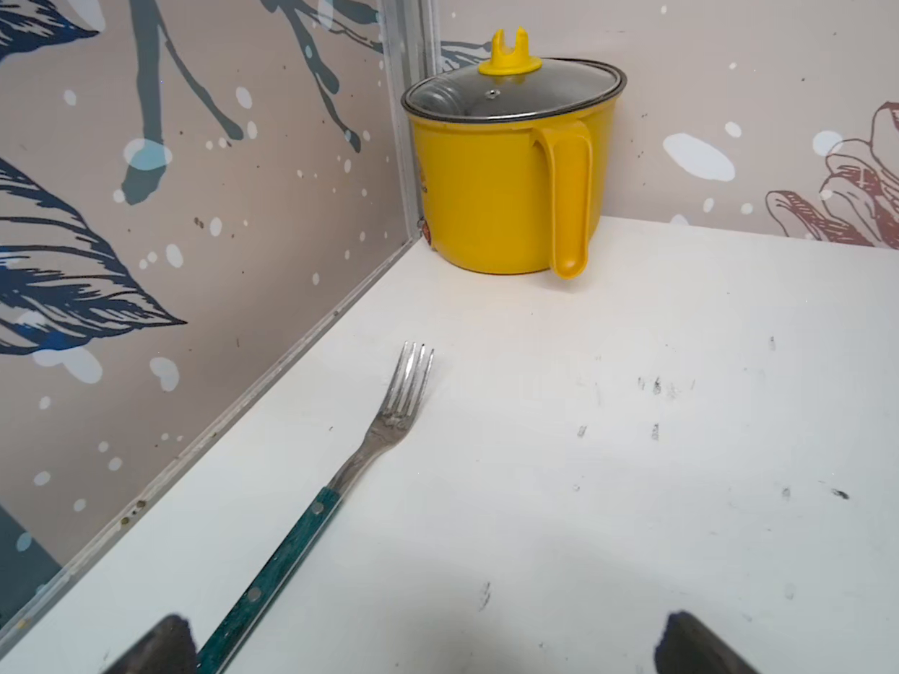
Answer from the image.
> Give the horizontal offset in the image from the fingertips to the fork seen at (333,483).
left: 4.8cm
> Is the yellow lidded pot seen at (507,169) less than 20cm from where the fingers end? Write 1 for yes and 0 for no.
0
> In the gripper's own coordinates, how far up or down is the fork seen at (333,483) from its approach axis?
down: 8.7cm
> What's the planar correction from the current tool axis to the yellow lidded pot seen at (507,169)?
right: 5.8cm, up: 4.5cm
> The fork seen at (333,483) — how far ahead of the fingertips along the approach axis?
14.5cm
